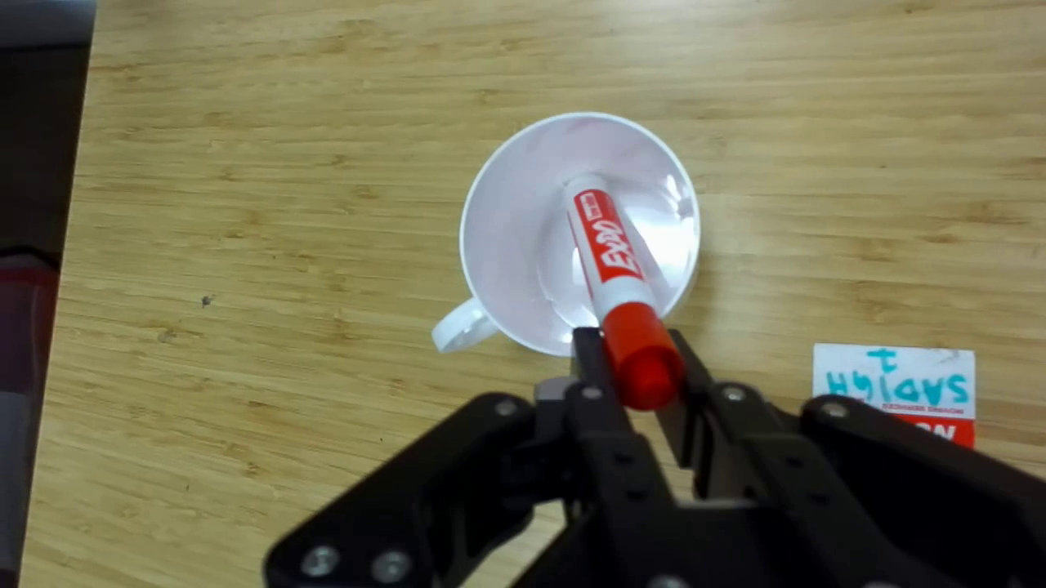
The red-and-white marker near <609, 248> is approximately 1.7 cm in width.
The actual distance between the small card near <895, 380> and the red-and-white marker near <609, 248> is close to 12.8 cm.
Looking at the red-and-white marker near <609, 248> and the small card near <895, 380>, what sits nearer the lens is the red-and-white marker.
